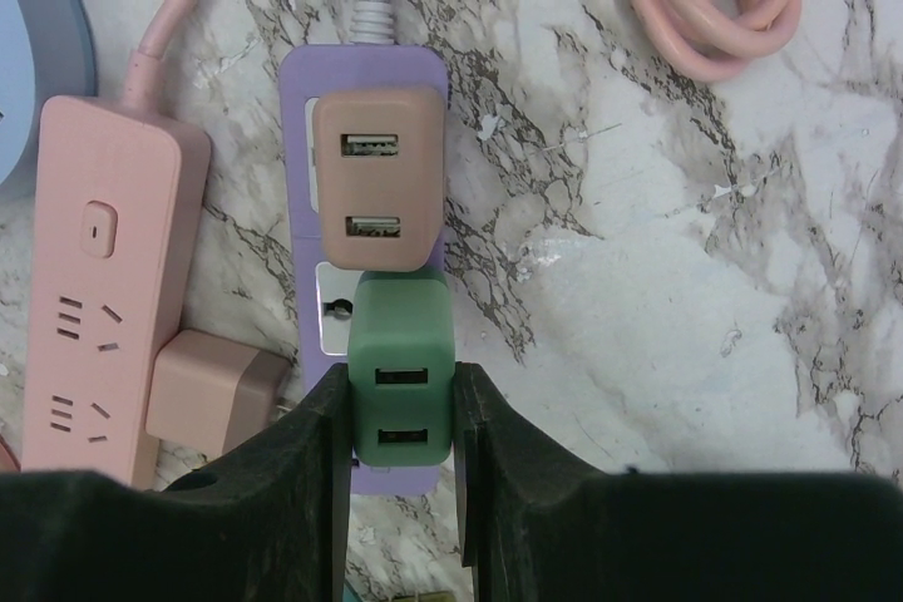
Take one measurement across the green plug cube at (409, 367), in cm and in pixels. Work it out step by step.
Real size ~ 2.5 cm
Edge pixels: (349, 367), (454, 367)
Size in the image = 454 - 349 = 105 px
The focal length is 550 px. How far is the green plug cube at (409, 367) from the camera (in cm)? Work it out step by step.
Distance from the camera = focal length * real size / size in the image = 550 * 2.5 / 105 = 13.1 cm
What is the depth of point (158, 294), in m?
0.183
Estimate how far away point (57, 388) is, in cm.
19.9
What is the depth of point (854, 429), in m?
0.229
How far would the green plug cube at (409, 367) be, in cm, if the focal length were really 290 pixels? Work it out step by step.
Distance from the camera = focal length * real size / size in the image = 290 * 2.5 / 105 = 6.9 cm
